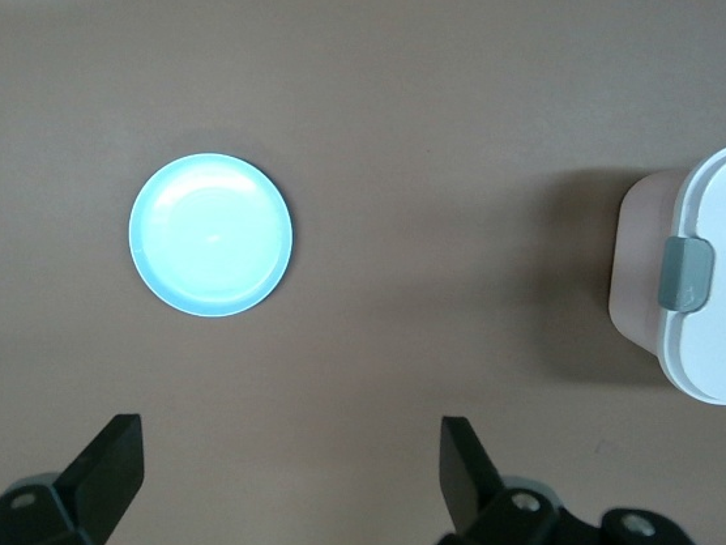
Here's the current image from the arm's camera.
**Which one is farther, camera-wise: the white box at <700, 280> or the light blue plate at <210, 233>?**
The light blue plate lies farther out.

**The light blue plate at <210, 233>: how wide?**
That'd be about 188 millimetres.

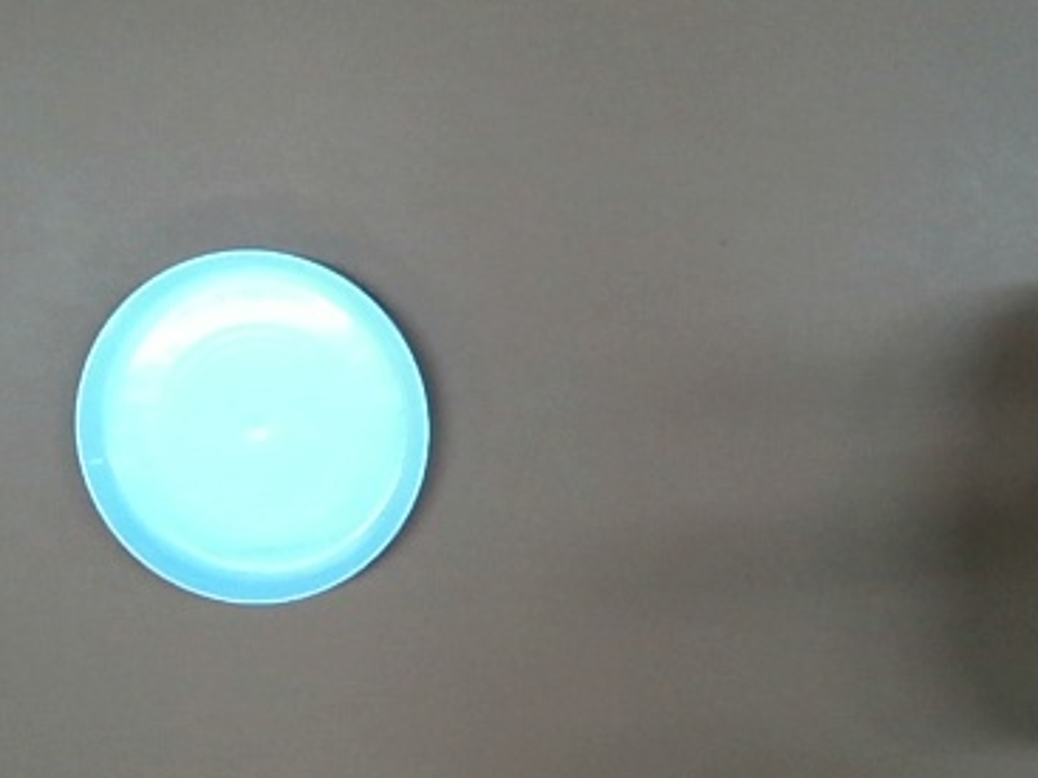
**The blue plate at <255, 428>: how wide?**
That'd be about 188 millimetres.

